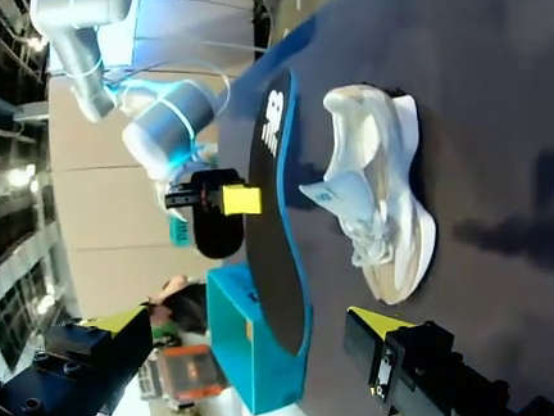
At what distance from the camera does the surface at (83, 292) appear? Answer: about 203.6 cm
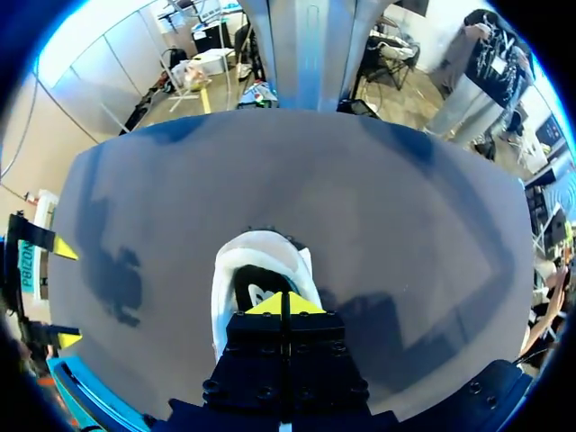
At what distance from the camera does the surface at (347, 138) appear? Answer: about 26.9 cm
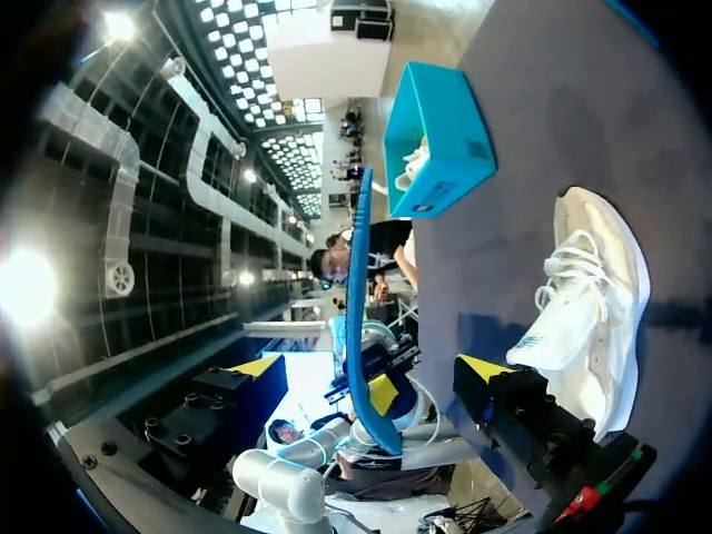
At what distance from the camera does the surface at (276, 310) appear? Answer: about 771.5 cm
